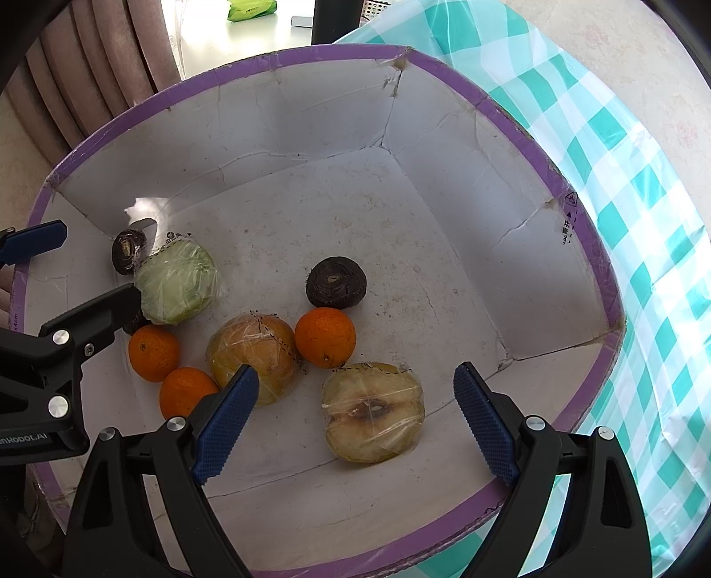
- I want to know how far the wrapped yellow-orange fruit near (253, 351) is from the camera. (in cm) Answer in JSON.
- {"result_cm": 15.2}
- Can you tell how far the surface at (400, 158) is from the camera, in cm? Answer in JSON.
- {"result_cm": 24.2}
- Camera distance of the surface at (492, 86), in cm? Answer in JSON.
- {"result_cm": 20.2}
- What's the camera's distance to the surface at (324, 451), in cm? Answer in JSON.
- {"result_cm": 16.7}
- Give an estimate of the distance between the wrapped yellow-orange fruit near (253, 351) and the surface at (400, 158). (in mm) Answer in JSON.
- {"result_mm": 216}
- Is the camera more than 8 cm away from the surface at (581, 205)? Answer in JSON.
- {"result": true}
